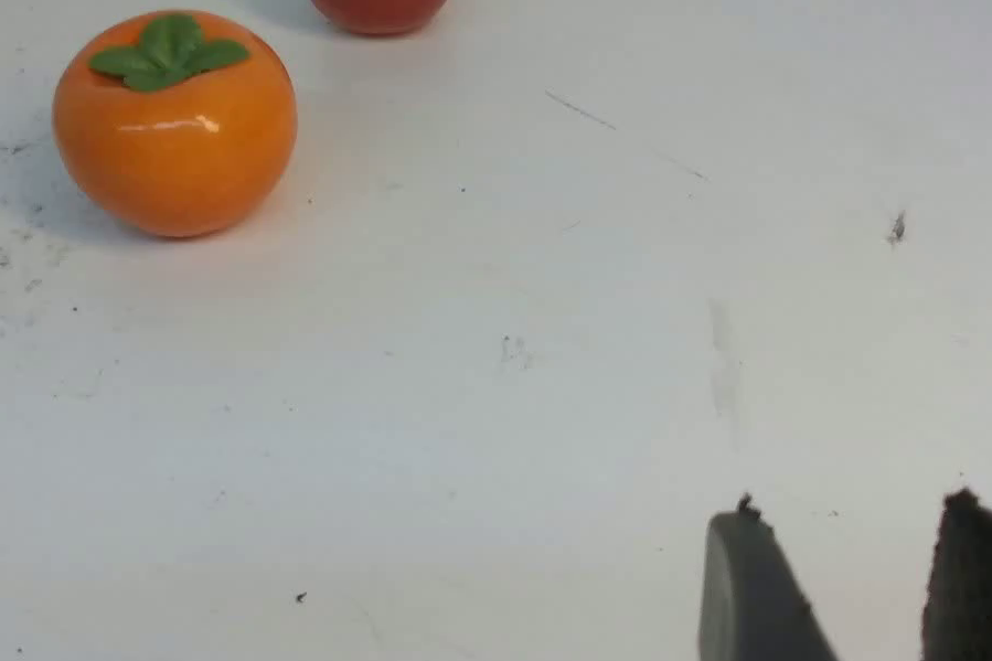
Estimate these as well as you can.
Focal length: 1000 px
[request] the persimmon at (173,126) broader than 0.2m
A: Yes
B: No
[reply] B
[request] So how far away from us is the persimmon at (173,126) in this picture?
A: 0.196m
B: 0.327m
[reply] B
